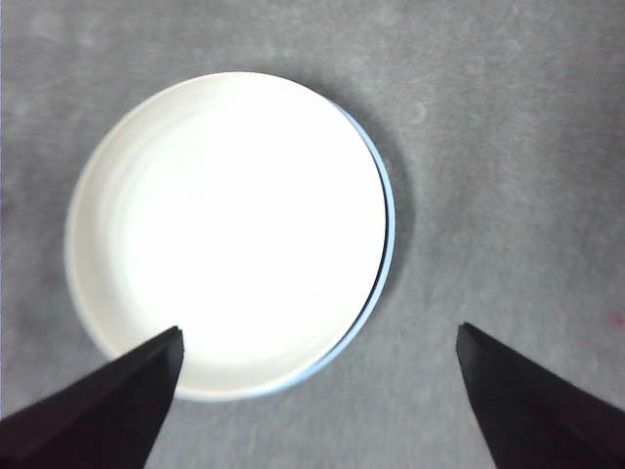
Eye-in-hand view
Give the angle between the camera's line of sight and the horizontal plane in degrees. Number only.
72
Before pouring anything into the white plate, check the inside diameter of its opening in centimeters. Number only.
21
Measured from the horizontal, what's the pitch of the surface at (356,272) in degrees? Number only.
33
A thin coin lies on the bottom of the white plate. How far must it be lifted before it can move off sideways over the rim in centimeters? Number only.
2
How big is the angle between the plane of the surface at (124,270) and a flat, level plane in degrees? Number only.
9
